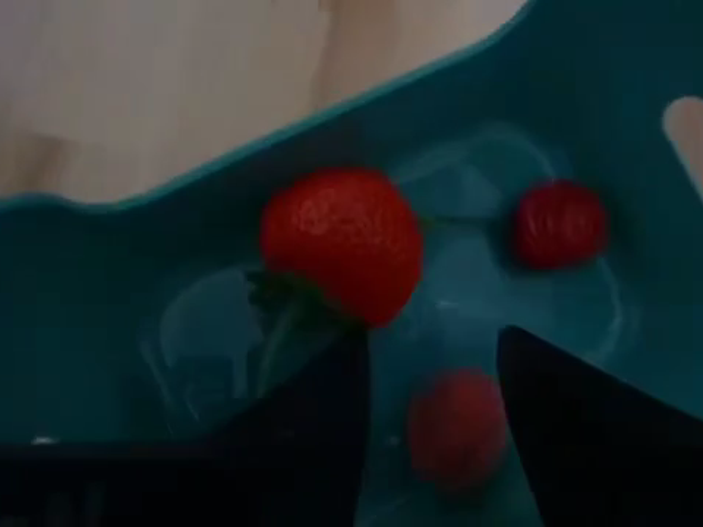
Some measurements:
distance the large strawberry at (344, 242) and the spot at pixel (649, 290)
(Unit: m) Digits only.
0.090
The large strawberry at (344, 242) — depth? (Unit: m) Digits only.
0.108
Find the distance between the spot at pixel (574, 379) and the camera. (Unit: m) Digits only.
0.073
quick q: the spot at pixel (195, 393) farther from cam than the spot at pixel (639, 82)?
yes
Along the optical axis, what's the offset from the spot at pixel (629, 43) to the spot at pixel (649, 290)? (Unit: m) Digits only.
0.025
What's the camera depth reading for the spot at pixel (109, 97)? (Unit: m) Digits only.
0.159
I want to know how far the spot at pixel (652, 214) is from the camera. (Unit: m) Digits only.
0.120
